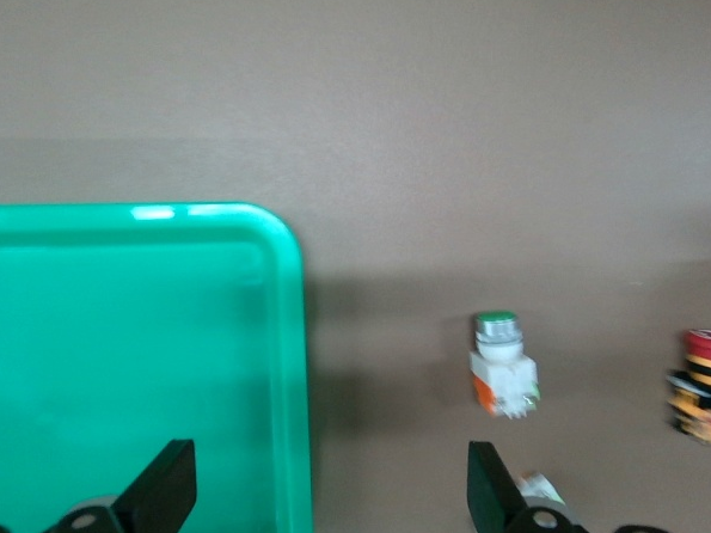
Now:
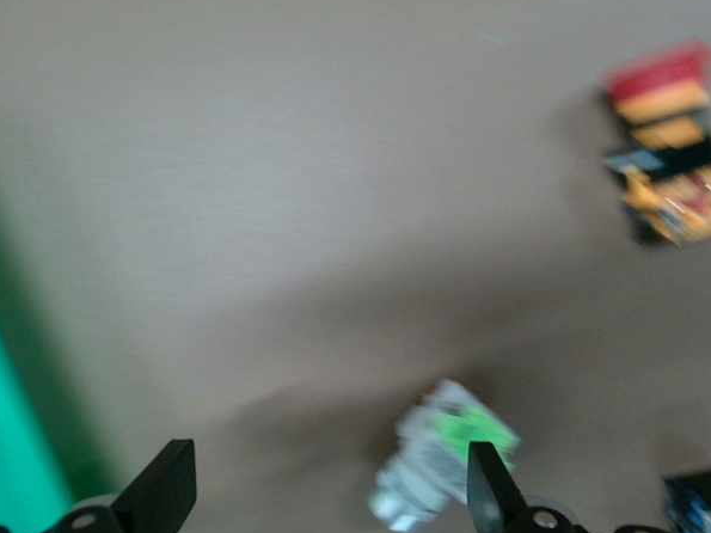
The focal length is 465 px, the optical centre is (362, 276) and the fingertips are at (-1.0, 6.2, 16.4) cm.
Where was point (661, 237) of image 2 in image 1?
[690, 432]
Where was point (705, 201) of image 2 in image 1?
out of view
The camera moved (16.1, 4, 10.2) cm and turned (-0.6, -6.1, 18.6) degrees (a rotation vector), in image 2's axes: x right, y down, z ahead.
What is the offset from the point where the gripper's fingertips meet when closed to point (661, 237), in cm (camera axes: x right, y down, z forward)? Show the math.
Same point in image 1: (690, 432)
Lens distortion: small
With the camera's turn undone = (690, 432) rotated by (0.6, 6.1, -18.6) degrees = (805, 310)
Shift in x = 805 - 661 = 144 px
Pixels from centre = 805 - 362 = 443 px
Depth = (focal length * move right - pixels from centre * move ahead) / shift = (465 * 16.1 - 443 * 10.2) / 144 = (7486.5 - 4518.6) / 144 = 2967.9 / 144 = 20.6 cm
Right of the camera ≈ 13.4 cm
Down from the camera ≈ -1.8 cm
Offset = (right, down, depth) - fingertips = (13.4, -1.8, 20.6) - (-1.0, 6.2, 16.4) = (14.4, -8.0, 4.2) cm
Would closing now pinch that exact spot? no
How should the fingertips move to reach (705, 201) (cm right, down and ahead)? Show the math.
Same point in image 1: out of view, so can't triangulate
Depth ≈ 18.9 cm
Right of the camera ≈ 14.1 cm
Down from the camera ≈ -3.1 cm
Offset = (right, down, depth) - fingertips = (14.1, -3.1, 18.9) - (-1.0, 6.2, 16.4) = (15.1, -9.3, 2.5) cm
Would closing now pinch that exact spot? no
